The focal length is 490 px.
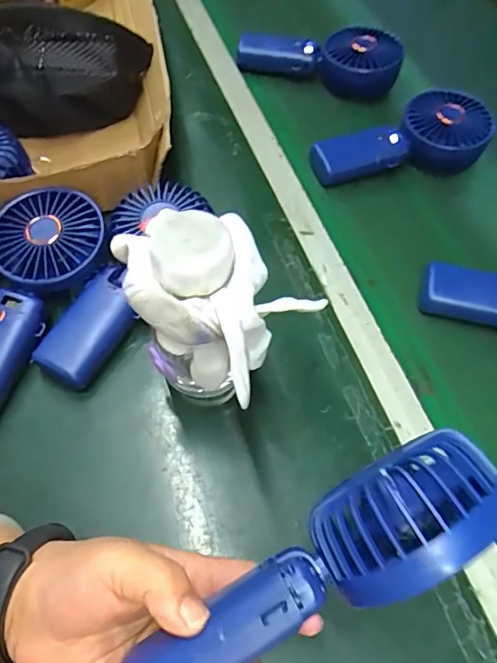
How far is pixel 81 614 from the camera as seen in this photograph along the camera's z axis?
0.711 ft

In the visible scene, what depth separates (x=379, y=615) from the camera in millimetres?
293

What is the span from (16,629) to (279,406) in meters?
0.207

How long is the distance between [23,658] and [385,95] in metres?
0.596

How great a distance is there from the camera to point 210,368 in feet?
0.944

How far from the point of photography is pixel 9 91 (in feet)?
1.377

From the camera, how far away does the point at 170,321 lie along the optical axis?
0.243m

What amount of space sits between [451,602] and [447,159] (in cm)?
38.4

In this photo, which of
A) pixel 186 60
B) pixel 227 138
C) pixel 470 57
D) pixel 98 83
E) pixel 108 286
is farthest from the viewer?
pixel 470 57

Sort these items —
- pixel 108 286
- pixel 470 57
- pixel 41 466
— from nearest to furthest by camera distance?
pixel 41 466
pixel 108 286
pixel 470 57

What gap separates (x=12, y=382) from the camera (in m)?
0.353

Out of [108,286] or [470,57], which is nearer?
[108,286]

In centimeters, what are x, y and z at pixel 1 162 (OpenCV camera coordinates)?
(-21.2, -14.5, 41.9)

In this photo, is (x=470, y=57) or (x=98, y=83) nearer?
(x=98, y=83)

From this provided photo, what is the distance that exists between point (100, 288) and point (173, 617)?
0.239m

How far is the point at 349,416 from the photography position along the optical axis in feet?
1.172

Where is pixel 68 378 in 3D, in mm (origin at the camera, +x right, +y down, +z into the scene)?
(-127, 33, 344)

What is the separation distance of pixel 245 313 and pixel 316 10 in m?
1.086

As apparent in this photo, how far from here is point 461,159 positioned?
476 millimetres

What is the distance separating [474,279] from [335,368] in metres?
0.144

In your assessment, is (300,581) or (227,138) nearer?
(300,581)

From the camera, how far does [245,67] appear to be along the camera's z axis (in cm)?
56.2

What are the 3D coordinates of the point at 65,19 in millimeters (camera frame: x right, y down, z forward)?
(-161, -275, 430)
